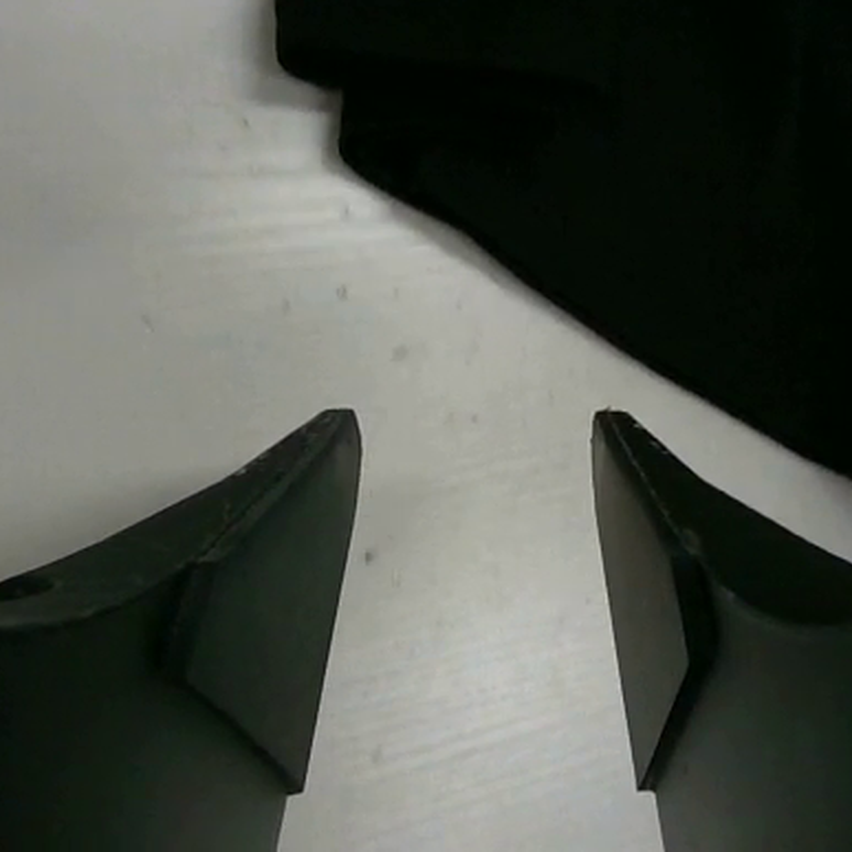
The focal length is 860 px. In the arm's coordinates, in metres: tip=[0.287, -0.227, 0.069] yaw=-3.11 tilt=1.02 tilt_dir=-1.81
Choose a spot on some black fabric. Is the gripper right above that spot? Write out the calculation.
Black fabric: pixel (663, 42)
Going straight down, the gripper lands at: (376, 425)
Offset right in the picture ≈ 0.077 m
Offset up in the picture ≈ 0.104 m
Picture right, in the arm's axes = (cos(yaw), sin(yaw)) = (cos(-3.11), sin(-3.11)) = (-1.000, -0.032)
Picture up, in the arm's axes = (-sin(yaw), cos(yaw)) = (0.032, -1.000)
Move = offset right × picture right + offset up × picture up = 0.077 × (-1.000, -0.032) + 0.104 × (0.032, -1.000) = (-0.074, -0.106) m
New position = tip + move = (0.287, -0.227) + (-0.074, -0.106) = (0.213, -0.333) m
Distance to move = √((-0.074)² + (-0.106)²) = 0.129 m
Lined up (within 0.02 m)? 0.129 ≥ 0.02, so no
